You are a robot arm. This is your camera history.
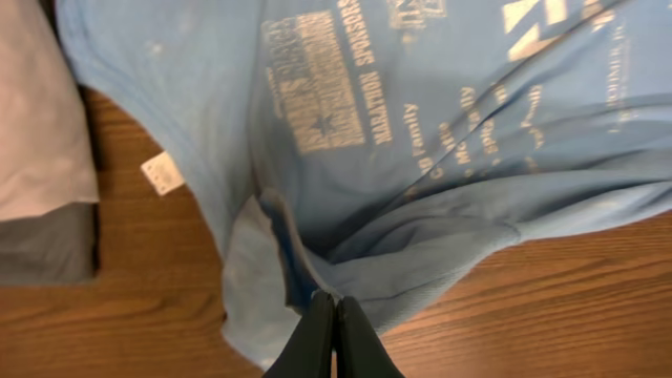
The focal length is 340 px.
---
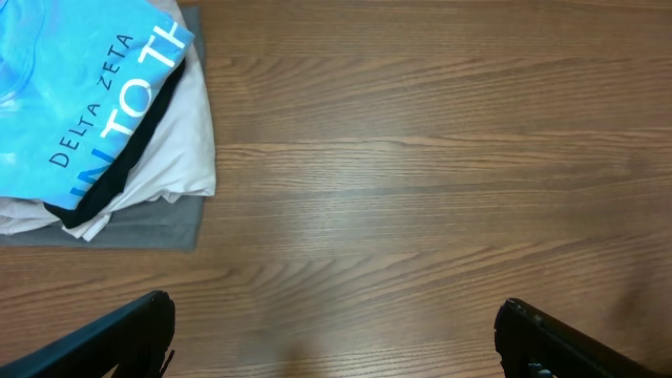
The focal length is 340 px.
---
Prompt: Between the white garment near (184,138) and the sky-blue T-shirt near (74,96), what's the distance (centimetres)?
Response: 10.7 centimeters

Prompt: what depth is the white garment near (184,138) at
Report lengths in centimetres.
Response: 39.4 centimeters

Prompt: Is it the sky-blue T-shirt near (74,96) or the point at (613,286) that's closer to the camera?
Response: the sky-blue T-shirt near (74,96)

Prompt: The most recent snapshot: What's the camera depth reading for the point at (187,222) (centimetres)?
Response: 41.5 centimeters

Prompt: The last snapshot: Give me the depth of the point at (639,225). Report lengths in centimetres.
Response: 51.9 centimeters

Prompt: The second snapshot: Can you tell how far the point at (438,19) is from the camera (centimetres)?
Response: 51.8 centimeters

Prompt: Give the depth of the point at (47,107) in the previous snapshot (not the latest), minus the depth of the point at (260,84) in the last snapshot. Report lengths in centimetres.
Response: -27.2 centimeters

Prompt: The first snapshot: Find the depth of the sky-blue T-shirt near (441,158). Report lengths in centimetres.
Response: 24.9 centimeters

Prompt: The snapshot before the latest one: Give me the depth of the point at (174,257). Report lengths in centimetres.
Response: 26.6 centimeters

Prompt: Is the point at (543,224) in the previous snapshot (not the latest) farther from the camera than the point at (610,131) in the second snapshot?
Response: no

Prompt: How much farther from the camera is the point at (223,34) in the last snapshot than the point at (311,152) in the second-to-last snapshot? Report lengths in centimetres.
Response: 22.7 centimeters

